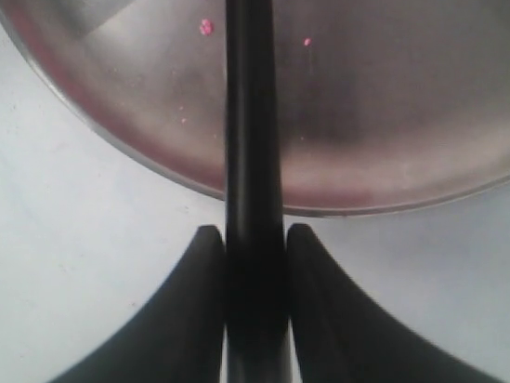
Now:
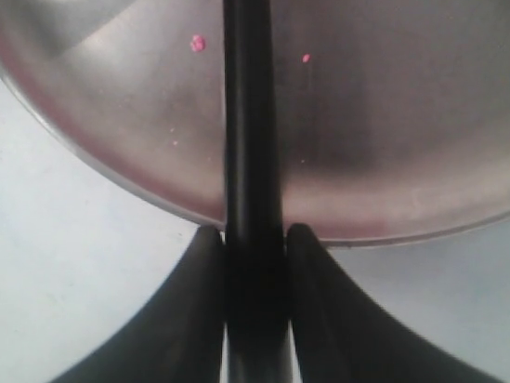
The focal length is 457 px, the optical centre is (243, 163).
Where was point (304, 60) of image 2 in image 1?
[305, 44]
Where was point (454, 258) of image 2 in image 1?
[443, 231]
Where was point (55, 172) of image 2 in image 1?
[69, 148]
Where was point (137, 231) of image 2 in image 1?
[146, 205]
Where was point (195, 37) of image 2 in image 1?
[204, 21]
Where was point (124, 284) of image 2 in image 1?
[133, 255]
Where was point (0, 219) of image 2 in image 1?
[15, 193]
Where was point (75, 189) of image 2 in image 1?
[88, 164]
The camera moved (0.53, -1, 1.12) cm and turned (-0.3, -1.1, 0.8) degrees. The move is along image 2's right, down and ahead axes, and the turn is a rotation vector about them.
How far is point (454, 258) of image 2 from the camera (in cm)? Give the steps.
In image 1: (443, 231)
Lens distortion: small
With the camera's turn undone = (443, 231) rotated by (0.3, 1.1, -0.8) degrees = (454, 226)
Disparity in y = 226 - 258 = -32 px
Pixels from centre = 226 - 163 = 63 px
Depth = (focal length × move down - pixels from centre × move ahead) / disparity = (457 × (-1) - 63 × 1.12) / (-32) = (-457 - 70.56) / (-32) = -527.56 / (-32) = 16.5 cm
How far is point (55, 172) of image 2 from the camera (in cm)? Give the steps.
In image 1: (69, 148)
Lens distortion: small
With the camera's turn undone = (69, 148) rotated by (0.3, 1.1, -0.8) degrees = (79, 148)
Disparity in x = 79 - 55 = 24 px
Pixels from centre = 79 - 243 = -164 px
Depth = (focal length × move right - pixels from centre × move ahead) / disparity = (457 × 0.53 - (-164) × 1.12) / 24 = (242.21 - (-183.68)) / 24 = 425.89 / 24 = 17.7 cm
